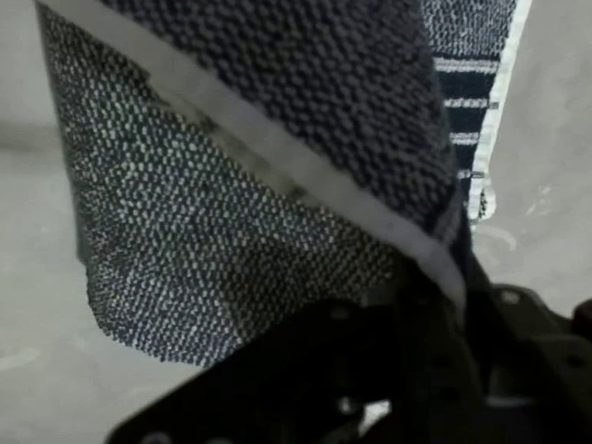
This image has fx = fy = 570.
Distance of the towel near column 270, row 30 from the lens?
Roughly 0.122 metres.
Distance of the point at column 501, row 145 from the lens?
Roughly 0.334 metres.
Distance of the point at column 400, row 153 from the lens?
Roughly 0.125 metres.
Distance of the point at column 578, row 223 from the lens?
Roughly 0.391 metres.
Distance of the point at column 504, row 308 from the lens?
Roughly 0.122 metres.
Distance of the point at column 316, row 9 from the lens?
Roughly 0.123 metres.
